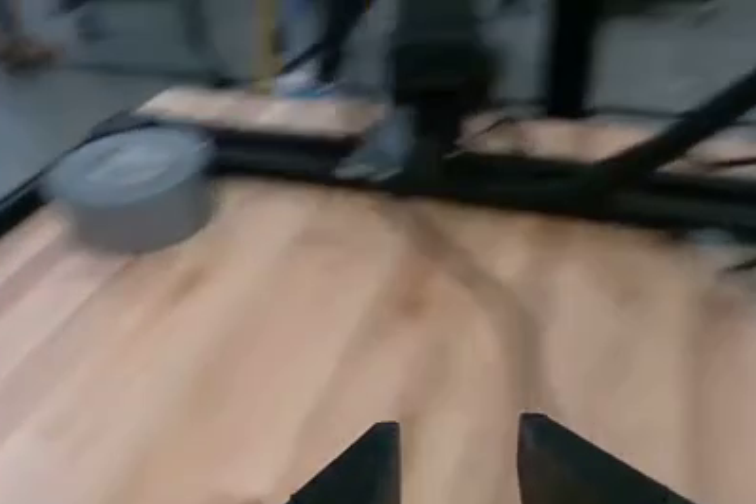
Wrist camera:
How wide is the spool at x=127, y=186, so I know how far to open the claw? A rough figure will do. Answer: 133 millimetres
what is distance of the spool at x=127, y=186 to the camera
A rough figure will do. Answer: 510 millimetres
